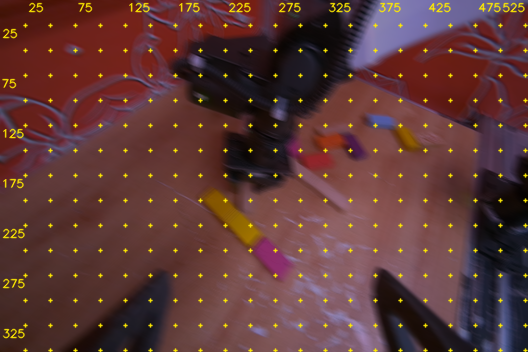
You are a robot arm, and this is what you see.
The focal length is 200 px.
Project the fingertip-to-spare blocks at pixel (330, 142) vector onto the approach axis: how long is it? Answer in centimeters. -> Close to 36.4cm.
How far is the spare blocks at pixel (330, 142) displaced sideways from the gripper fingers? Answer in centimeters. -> Close to 12.9cm right.
